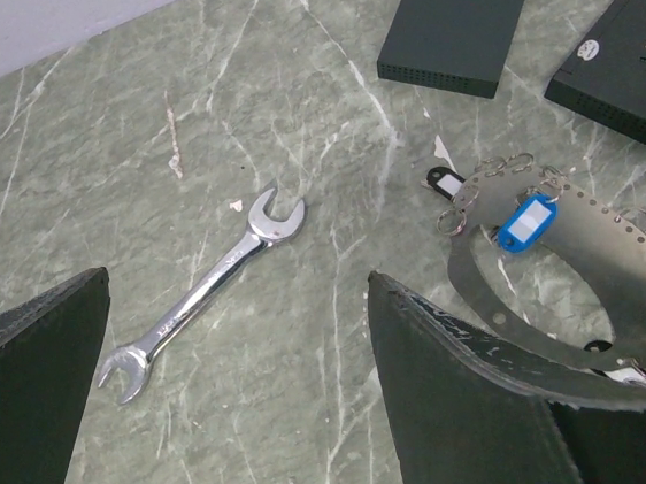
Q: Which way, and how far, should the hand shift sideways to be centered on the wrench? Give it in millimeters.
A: 99 mm to the left
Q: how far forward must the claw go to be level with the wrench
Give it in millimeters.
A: 89 mm
